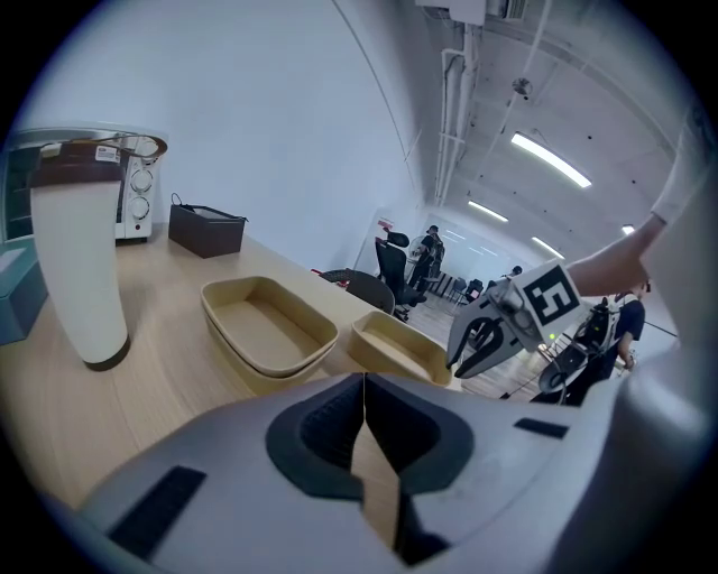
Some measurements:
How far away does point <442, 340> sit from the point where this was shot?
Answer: Around 8.0 ft.
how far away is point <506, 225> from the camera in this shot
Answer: Around 11.5 ft.
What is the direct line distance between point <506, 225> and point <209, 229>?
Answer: Around 18.0 ft.
